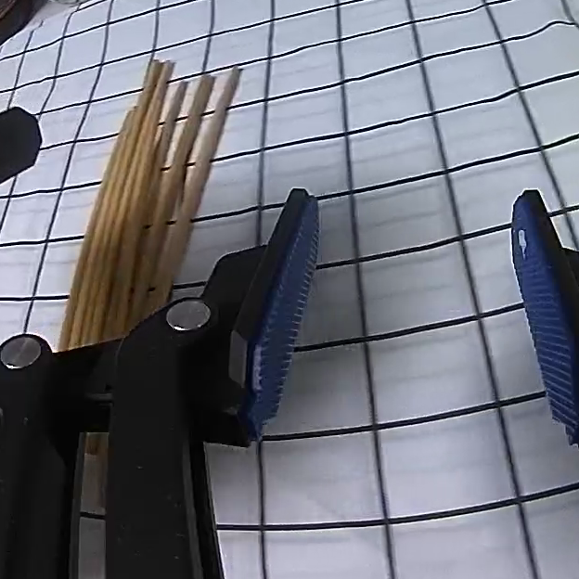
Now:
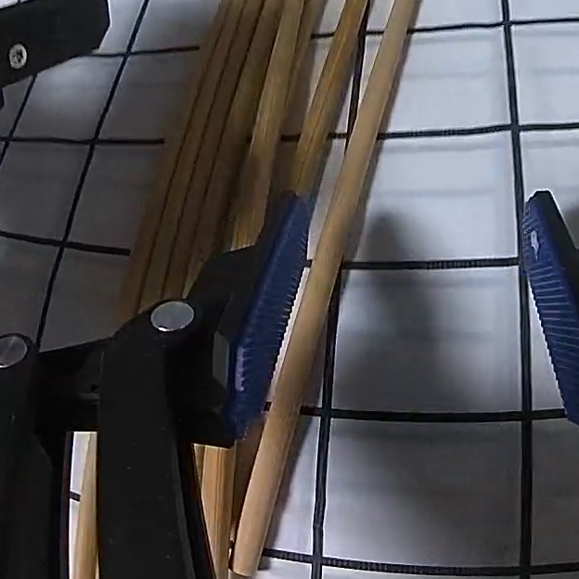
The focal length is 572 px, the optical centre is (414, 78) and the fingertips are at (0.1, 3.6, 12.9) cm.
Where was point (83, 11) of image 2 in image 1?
[13, 141]
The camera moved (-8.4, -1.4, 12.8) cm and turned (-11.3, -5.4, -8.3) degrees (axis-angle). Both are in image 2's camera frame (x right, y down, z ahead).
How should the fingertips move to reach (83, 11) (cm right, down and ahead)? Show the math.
Match in image 1: (13, 141)
Lens distortion: too large to triangulate
Depth ≈ 12.9 cm
Right of the camera ≈ -8.5 cm
Down from the camera ≈ -1.7 cm
From the fingertips = (right, down, depth) - fingertips = (-8.5, -1.7, 12.9) - (0.1, 3.6, 12.9) = (-8.6, -5.3, 0.0) cm
Would the fingertips close on that exact spot? no
